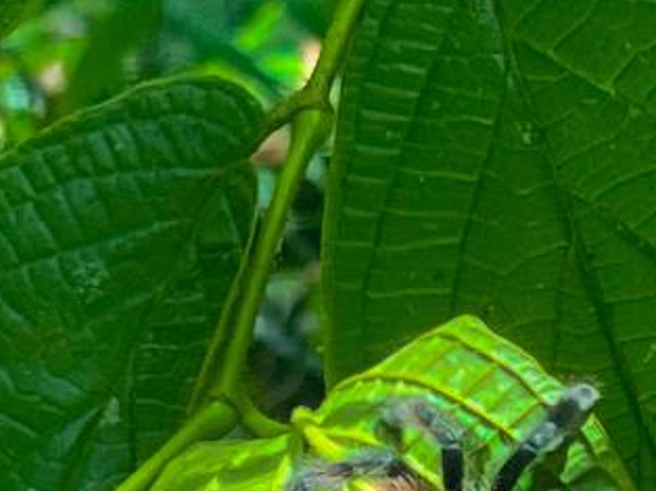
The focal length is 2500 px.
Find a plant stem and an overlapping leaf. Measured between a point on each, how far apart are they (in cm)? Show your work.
Plant stem: at (262, 260), depth ≈ 50.1 cm
Overlapping leaf: at (32, 329), depth ≈ 49.0 cm
Gap in the image plane ≈ 4.7 cm
Depth gap = 50.1 − 49.0 = 1.1 cm
Straight-line distance = √(gap in the image plane² + depth gap²) = √(4.7² + 1.1²) = 4.8 cm
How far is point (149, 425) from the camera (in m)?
0.50
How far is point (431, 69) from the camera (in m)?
0.49
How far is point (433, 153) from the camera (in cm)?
49.0
